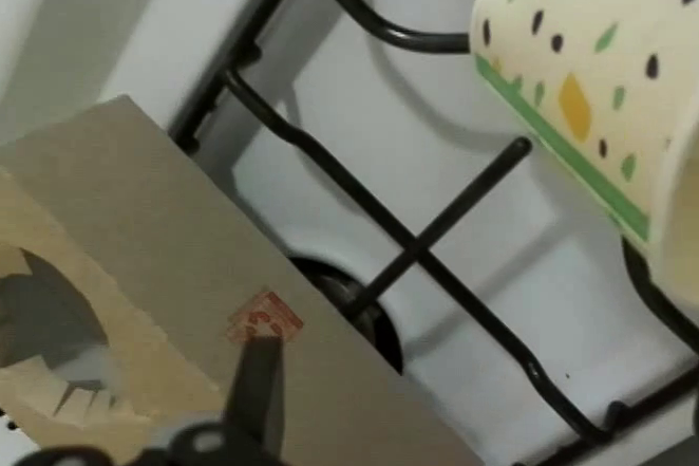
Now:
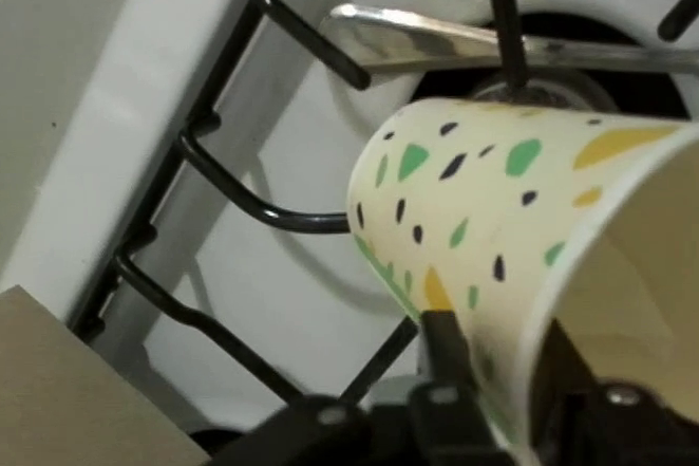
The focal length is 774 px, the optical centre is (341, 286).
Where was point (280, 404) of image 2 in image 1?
[372, 232]
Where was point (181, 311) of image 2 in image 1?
[284, 128]
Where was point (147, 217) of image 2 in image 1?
[253, 36]
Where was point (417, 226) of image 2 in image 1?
[557, 35]
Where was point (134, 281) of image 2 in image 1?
[241, 95]
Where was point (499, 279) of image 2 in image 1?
[652, 77]
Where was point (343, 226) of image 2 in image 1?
[463, 46]
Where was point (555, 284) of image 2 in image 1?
out of view
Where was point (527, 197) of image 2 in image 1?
out of view
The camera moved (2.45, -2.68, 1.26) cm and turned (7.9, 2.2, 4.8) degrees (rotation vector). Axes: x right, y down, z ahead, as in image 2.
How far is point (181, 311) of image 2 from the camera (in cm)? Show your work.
Same point in image 1: (284, 128)
Lens distortion: small
With the camera's turn undone = (284, 128) rotated by (-7.9, -2.2, -4.8) degrees = (247, 243)
Disparity in y = 243 - 311 = -68 px
Pixels from centre = 243 - 286 = -43 px
Depth = (focal length × move down - pixels from centre × move ahead) / disparity = (774 × (-2.68) - (-43) × 1.26) / (-68) = (-2074.32 - (-54.18)) / (-68) = -2020.14 / (-68) = 29.7 cm
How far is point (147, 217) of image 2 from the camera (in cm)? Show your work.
Same point in image 1: (253, 36)
Lens distortion: small
With the camera's turn undone = (253, 36) rotated by (-7.9, -2.2, -4.8) degrees = (210, 157)
Disparity in x = 210 - 147 = 63 px
Pixels from centre = 210 - 341 = -131 px
Depth = (focal length × move right - pixels from centre × move ahead) / disparity = (774 × 2.45 - (-131) × 1.26) / 63 = (1896.3 - (-165.06)) / 63 = 2061.36 / 63 = 32.7 cm
